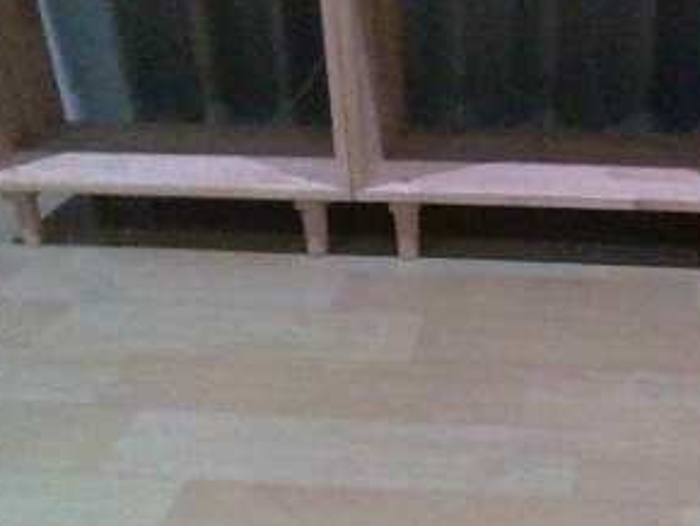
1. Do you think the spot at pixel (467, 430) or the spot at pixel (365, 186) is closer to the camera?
the spot at pixel (467, 430)
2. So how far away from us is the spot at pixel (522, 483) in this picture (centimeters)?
91.4cm
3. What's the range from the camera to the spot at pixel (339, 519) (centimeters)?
89.6cm
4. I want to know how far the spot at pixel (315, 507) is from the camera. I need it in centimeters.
91.4cm
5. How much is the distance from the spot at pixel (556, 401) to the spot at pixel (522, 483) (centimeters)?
14.2cm
